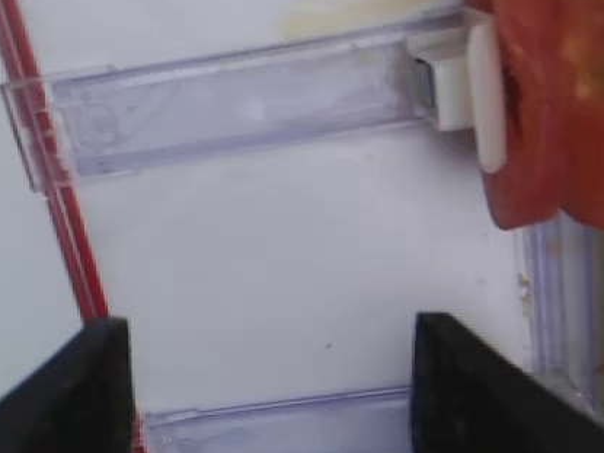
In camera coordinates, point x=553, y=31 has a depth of 18 cm.
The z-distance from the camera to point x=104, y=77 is 24 cm.
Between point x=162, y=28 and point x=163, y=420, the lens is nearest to point x=162, y=28.
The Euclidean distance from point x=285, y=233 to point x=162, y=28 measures 8 cm.
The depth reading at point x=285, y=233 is 26 cm.
